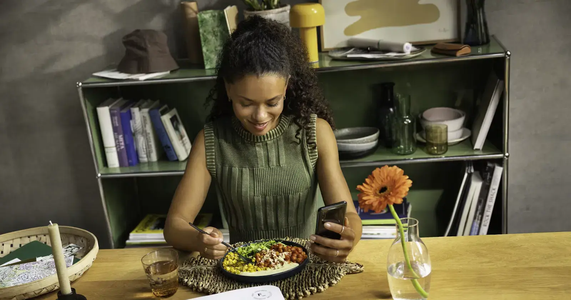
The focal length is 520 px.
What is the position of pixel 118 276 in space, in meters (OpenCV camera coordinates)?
(-0.42, 0.32, 1.32)

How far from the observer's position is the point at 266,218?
5.74 ft

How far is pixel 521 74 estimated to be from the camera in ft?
7.56

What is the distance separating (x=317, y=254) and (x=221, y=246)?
0.24 meters

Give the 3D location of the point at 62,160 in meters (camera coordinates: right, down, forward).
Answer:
(-1.13, 0.05, 2.64)

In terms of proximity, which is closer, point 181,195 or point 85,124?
point 181,195

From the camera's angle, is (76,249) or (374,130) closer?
(76,249)

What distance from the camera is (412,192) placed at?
256 cm

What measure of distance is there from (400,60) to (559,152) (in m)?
0.97

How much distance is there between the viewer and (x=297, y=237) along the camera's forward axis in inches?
69.1

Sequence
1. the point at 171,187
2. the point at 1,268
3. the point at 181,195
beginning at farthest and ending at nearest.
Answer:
the point at 171,187, the point at 181,195, the point at 1,268

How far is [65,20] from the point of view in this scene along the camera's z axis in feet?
7.84

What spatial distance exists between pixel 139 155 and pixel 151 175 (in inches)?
5.9

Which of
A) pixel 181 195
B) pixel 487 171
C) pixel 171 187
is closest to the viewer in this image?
pixel 181 195

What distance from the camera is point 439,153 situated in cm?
214

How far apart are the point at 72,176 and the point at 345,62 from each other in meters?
1.53

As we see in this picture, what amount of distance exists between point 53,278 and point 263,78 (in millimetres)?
729

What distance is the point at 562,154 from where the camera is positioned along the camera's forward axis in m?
2.40

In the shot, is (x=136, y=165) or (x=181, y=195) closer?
(x=181, y=195)

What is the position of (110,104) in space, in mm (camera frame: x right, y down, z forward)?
(-755, -194, 2248)

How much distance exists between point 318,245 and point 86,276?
0.60 m

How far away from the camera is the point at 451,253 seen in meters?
1.29

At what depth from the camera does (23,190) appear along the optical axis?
2697mm
